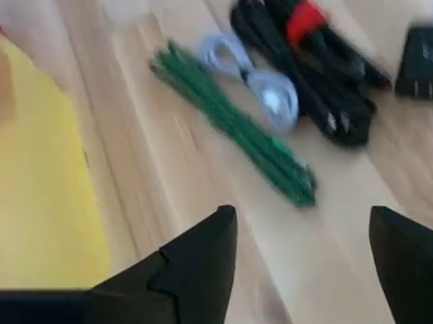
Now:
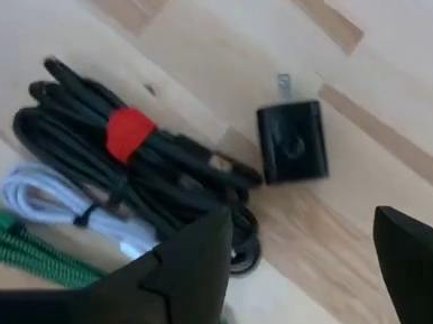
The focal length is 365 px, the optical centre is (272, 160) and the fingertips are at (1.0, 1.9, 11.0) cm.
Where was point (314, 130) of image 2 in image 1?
out of view
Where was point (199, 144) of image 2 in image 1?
[350, 48]
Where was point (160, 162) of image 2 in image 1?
[318, 46]
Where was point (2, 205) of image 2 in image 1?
[197, 53]
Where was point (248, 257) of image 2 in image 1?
[353, 139]
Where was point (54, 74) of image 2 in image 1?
out of view
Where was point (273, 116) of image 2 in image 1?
[421, 32]
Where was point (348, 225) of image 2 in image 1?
out of view
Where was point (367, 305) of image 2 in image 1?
out of view
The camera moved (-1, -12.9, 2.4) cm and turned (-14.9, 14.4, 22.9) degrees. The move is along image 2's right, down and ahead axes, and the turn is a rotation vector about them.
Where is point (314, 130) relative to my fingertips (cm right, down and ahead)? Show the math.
In image 1: out of view, so can't triangulate
Depth by eye ≈ 17.2 cm
Right of the camera = (x - centre x) × depth / focal length = (314 - 272) × 17.2 / 365 = 2.0 cm
Down from the camera = (y - centre y) × depth / focal length = (130 - 160) × 17.2 / 365 = -1.4 cm
From the fingertips = (right, down, depth) - fingertips = (2.0, -1.4, 17.2) - (1.0, 1.9, 11.0) = (1.0, -3.3, 6.2) cm
Between the fingers? no
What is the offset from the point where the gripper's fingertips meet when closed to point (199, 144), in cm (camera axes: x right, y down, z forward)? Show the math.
In image 1: (350, 48)
Lens distortion: small
Without the rotation = (350, 48) rotated by (14.9, -14.4, -22.9) degrees = (187, -71)
Parallax in y = -71 - 144 = -215 px
Pixels from centre = -71 - 160 = -231 px
Depth = (focal length × move down - pixels from centre × move ahead) / parallax = (365 × (-12.9) - (-231) × 2.4) / (-215) = (-4708.5 - (-554.4)) / (-215) = -4154.1 / (-215) = 19.3 cm
Right of the camera = (x - centre x) × depth / focal length = (199 - 272) × 19.3 / 365 = -3.9 cm
Down from the camera = (y - centre y) × depth / focal length = (144 - 160) × 19.3 / 365 = -0.8 cm
From the fingertips = (right, down, depth) - fingertips = (-3.9, -0.8, 19.3) - (1.0, 1.9, 11.0) = (-4.9, -2.7, 8.3) cm
Between the fingers? no
